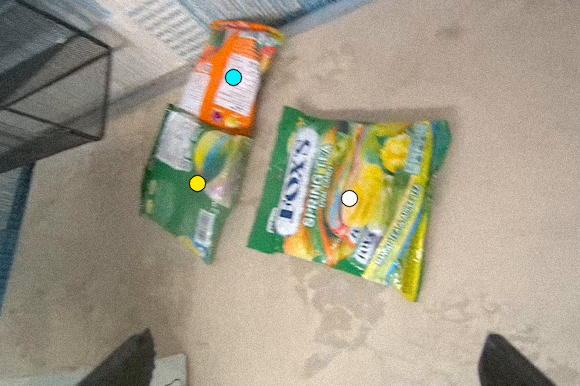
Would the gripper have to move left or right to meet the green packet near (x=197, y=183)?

Left.

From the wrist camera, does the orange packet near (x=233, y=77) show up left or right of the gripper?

Left.

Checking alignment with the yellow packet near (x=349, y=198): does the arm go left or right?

Right.

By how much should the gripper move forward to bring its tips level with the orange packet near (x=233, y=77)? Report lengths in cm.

34.9 cm.

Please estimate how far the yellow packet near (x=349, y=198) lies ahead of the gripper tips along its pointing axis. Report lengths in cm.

19.3 cm.

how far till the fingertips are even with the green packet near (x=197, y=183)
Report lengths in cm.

28.2 cm.

